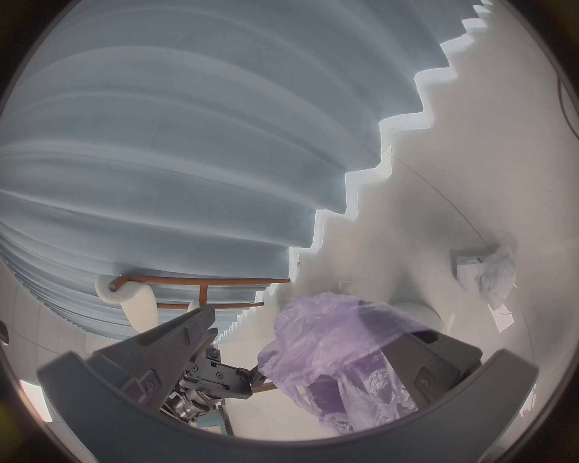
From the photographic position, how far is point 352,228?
47.0cm

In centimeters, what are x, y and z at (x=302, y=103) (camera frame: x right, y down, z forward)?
(2.5, -22.7, 22.9)

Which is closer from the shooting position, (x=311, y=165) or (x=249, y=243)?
(x=311, y=165)

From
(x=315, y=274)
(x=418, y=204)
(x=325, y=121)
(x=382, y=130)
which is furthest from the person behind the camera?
(x=315, y=274)

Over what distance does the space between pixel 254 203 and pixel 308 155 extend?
0.695ft

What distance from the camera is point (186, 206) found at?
0.370m

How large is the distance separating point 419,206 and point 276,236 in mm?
419

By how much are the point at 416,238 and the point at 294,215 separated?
0.378 meters

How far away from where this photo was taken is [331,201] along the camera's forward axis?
1.426ft

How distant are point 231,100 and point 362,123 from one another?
29.8 centimetres

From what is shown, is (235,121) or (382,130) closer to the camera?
(235,121)

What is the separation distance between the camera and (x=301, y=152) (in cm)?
37.6

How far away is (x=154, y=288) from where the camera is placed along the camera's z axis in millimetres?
573

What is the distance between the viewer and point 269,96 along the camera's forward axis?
0.218m

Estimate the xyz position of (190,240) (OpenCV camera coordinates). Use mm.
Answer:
(-348, 31, 494)

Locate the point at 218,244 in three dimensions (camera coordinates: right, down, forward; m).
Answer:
(-0.260, 0.048, 0.548)

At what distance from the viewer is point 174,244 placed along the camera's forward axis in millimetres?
463

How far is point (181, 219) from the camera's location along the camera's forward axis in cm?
36.5

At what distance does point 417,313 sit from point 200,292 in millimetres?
664

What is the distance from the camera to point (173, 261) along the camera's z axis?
0.456 metres

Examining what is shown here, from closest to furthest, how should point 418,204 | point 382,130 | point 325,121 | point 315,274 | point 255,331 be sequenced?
point 325,121 < point 418,204 < point 382,130 < point 315,274 < point 255,331

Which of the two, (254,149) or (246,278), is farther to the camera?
(246,278)

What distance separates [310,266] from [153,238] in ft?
1.926
